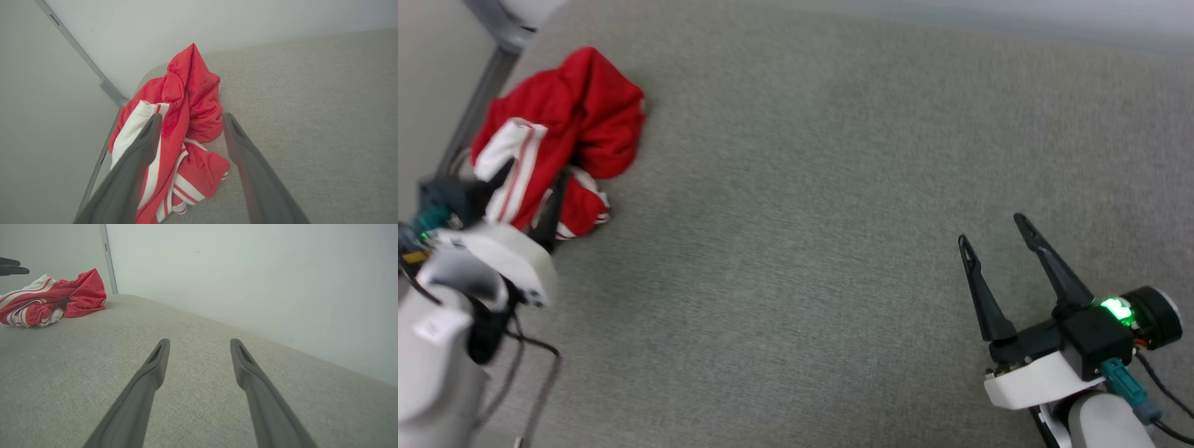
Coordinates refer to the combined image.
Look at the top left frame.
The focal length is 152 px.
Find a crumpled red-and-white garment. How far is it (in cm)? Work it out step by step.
Pixel: (199, 93)
Edge pixels: (151, 79), (196, 203)
Size in the image = √((196 − 151)² + (203 − 79)²) = 132 px
Actual size ≈ 18.5 cm
Distance = focal length × actual size ÷ size in the image = 152 × 18.5 ÷ 132 = 21.3 cm
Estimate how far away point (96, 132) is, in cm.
62.7
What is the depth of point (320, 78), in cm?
24.4
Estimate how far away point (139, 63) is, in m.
0.618
